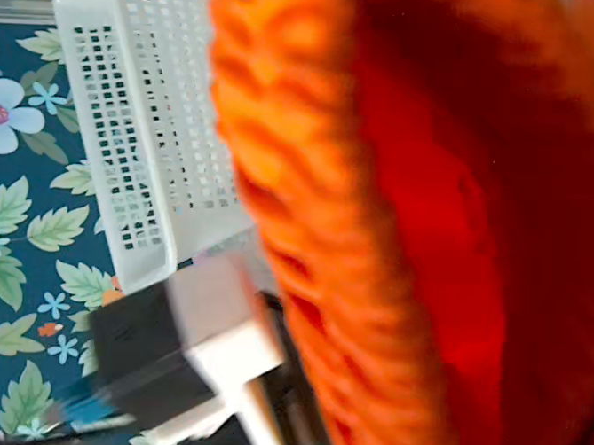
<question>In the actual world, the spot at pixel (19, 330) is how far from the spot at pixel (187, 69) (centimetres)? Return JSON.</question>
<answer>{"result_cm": 42.3}</answer>
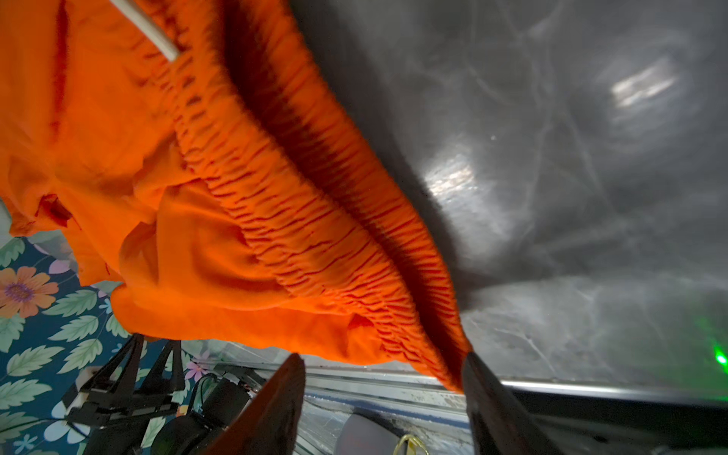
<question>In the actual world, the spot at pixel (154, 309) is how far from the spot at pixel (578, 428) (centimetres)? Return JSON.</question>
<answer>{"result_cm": 27.8}</answer>
